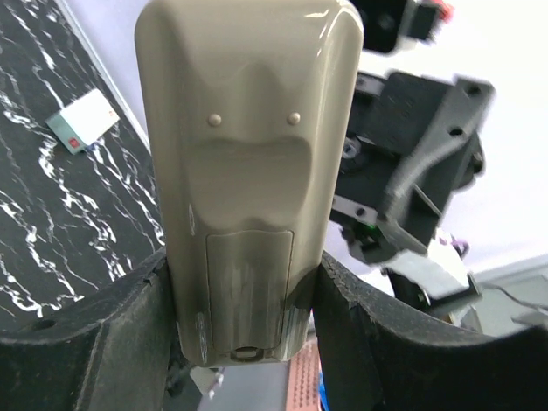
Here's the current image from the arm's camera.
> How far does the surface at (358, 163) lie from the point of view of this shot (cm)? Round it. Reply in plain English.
The camera is separated from the surface at (358, 163) by 24 cm.
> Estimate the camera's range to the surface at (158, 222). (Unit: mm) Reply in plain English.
From where the picture was taken, the surface at (158, 222) is about 655 mm away.
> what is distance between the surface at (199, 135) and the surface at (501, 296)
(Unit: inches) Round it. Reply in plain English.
The Euclidean distance from the surface at (199, 135) to the surface at (501, 296) measures 34 in.
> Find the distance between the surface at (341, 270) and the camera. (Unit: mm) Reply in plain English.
The z-distance from the camera to the surface at (341, 270) is 117 mm.
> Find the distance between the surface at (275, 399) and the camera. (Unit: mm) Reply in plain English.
In camera coordinates, the surface at (275, 399) has a depth of 797 mm.
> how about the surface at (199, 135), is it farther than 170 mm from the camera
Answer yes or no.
No.
